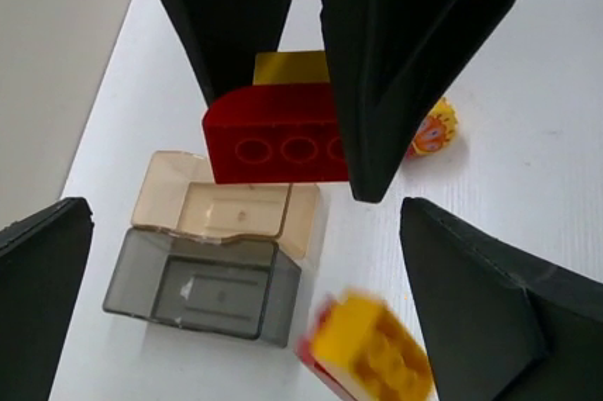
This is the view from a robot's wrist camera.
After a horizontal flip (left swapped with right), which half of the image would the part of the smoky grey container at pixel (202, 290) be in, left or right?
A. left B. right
B
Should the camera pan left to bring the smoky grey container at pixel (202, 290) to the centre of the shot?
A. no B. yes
B
